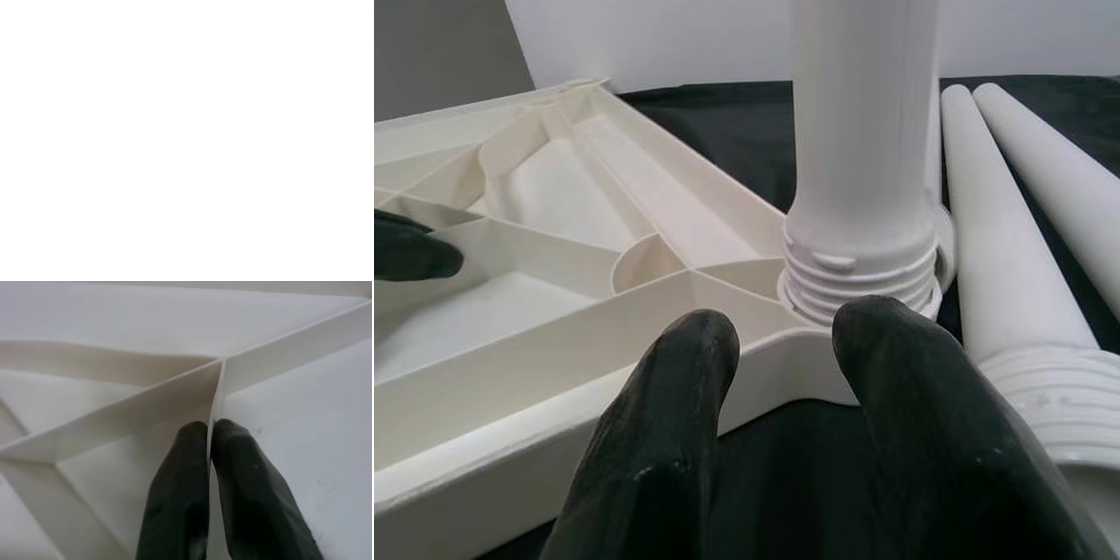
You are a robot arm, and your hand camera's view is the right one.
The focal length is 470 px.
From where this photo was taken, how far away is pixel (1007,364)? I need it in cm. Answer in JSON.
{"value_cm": 12.7}
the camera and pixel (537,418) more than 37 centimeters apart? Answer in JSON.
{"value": false}
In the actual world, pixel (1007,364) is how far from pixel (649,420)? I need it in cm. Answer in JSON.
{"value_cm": 10.6}
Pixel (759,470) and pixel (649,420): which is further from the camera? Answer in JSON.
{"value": "pixel (759,470)"}
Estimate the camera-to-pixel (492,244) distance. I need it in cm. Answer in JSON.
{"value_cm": 23.9}
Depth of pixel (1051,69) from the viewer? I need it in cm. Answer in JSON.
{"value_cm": 43.3}
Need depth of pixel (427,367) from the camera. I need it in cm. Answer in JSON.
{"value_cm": 15.1}
